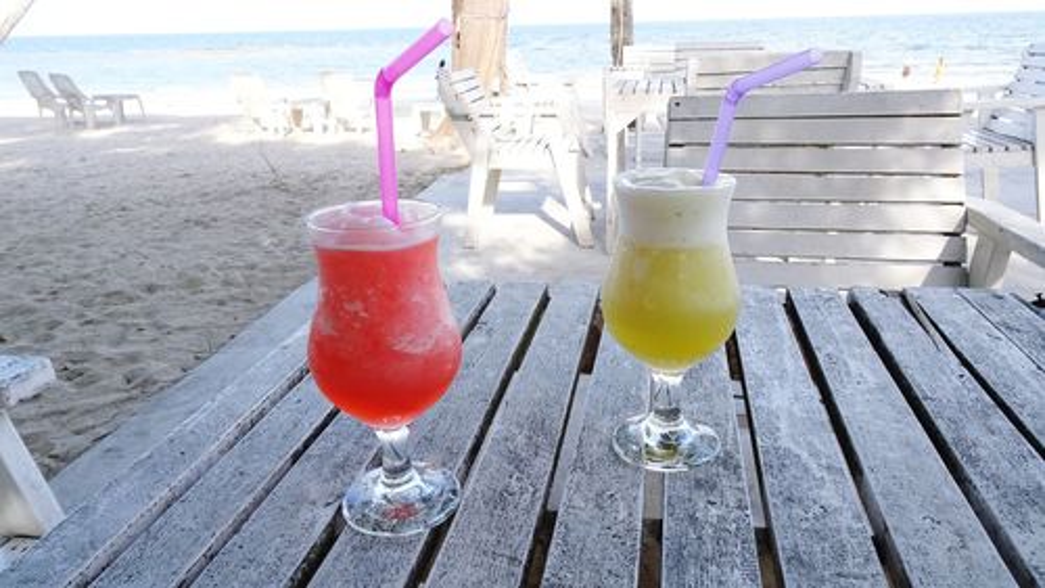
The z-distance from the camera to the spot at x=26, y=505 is 101 centimetres.
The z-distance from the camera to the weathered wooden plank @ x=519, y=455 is 69 centimetres.
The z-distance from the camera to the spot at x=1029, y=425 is 70 centimetres.
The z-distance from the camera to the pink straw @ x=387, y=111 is 62 centimetres.
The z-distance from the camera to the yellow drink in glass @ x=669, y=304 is 68 centimetres.
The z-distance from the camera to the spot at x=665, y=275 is 68 centimetres.
